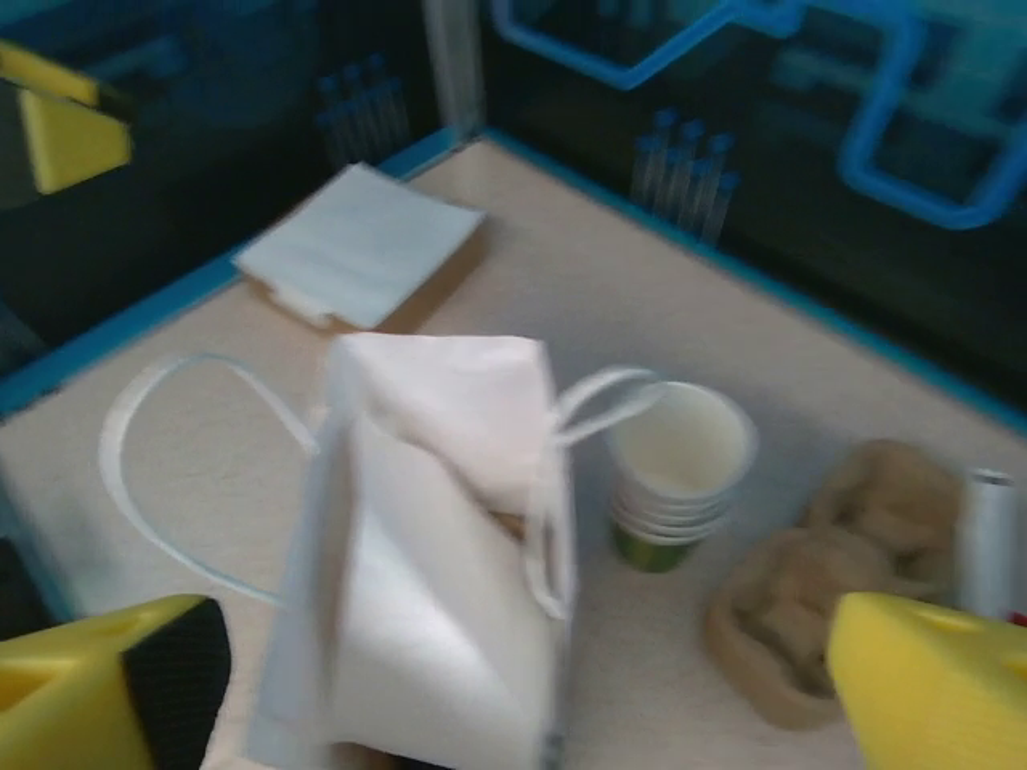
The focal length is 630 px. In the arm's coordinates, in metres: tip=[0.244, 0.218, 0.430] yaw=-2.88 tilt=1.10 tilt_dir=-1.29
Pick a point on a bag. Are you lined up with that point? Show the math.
Bag: pixel (422, 629)
Spot straight below the gripper: below the image
Offset right in the image ≈ -0.059 m
Offset up in the image ≈ 0.065 m
Image right, in the arm's axes = (cos(yaw), sin(yaw)) = (cos(-2.88), sin(-2.88)) = (-0.966, -0.259)
Image up, in the arm's axes = (-sin(yaw), cos(yaw)) = (0.259, -0.966)
Move = offset right × image right + offset up × image up = -0.059 × (-0.966, -0.259) + 0.065 × (0.259, -0.966) = (0.074, -0.048) m
Target = tip + move = (0.244, 0.218) + (0.074, -0.048) = (0.318, 0.170) m
Length of the move = √(0.074² + (-0.048)²) = 0.088 m
Lined up (within 0.02 m)? 0.088 ≥ 0.02, so no
